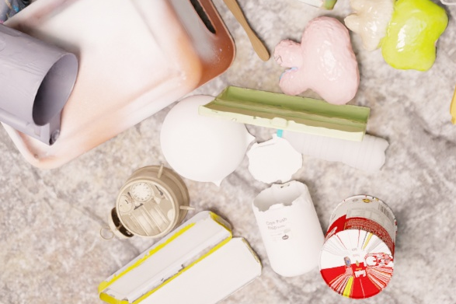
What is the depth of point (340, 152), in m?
0.86
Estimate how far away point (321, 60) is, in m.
0.83
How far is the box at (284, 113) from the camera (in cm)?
83.4
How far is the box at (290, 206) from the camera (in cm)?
89.5
